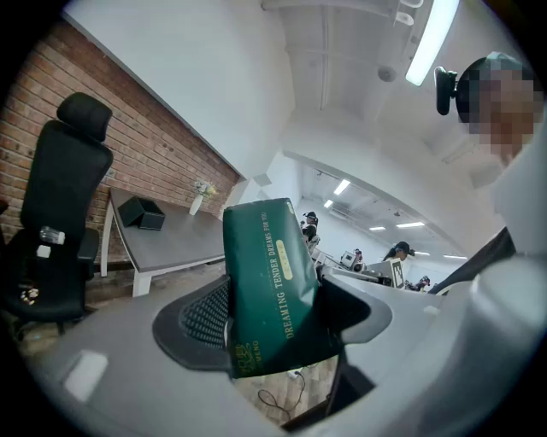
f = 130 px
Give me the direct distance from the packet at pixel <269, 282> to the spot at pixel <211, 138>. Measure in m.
1.26 meters.

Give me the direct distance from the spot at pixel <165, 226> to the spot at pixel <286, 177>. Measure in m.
3.02 meters.

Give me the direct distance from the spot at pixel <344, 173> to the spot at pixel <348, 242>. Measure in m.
5.00 meters.

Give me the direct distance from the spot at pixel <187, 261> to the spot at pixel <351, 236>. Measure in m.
6.54 meters.

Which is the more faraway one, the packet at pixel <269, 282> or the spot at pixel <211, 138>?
The spot at pixel <211, 138>.

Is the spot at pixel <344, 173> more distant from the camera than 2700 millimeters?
No.

